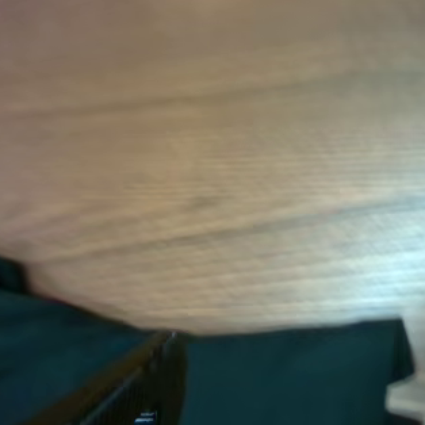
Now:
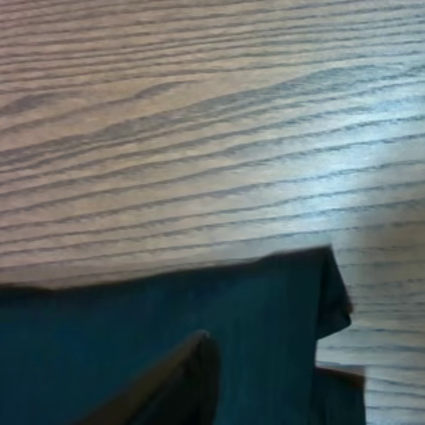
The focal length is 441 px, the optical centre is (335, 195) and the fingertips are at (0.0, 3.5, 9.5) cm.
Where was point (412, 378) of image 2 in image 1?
out of view
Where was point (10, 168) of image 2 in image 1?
[183, 248]
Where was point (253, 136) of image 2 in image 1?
[354, 237]
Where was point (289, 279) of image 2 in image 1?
[371, 340]
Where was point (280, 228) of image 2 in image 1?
[368, 302]
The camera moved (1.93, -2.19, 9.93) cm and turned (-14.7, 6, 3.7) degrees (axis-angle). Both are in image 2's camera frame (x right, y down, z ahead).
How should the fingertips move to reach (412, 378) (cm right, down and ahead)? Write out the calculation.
Same point in image 1: out of view, so can't triangulate
Estimated depth ≈ 21.2 cm
Right of the camera = (x - centre x) * depth / focal length = (412 - 335) * 21.2 / 441 = 3.7 cm
Down from the camera = (y - centre y) * depth / focal length = (378 - 195) * 21.2 / 441 = 8.8 cm
Offset = (right, down, depth) - fingertips = (3.7, 8.8, 21.2) - (0.0, 3.5, 9.5) = (3.7, 5.3, 11.7) cm
Between the fingers? no
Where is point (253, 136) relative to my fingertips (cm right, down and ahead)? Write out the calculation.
Same point in image 1: (354, 237)
Lens distortion: small
Corrected for the turn = (354, 237) rotated by (14.7, -6, -3.7) degrees = (307, 123)
Shift in x = 307 - 253 = 54 px
Pixels from centre = 307 - 335 = -28 px
Depth = (focal length * move right - pixels from centre * move ahead) / shift = (441 * 1.93 - (-28) * 9.93) / 54 = (851.13 - (-278.04)) / 54 = 1129.17 / 54 = 20.9 cm
Right of the camera = (x - centre x) * depth / focal length = (253 - 335) * 20.9 / 441 = -3.9 cm
Down from the camera = (y - centre y) * depth / focal length = (136 - 195) * 20.9 / 441 = -2.8 cm
Offset = (right, down, depth) - fingertips = (-3.9, -2.8, 20.9) - (0.0, 3.5, 9.5) = (-3.9, -6.3, 11.4) cm
Between the fingers? no
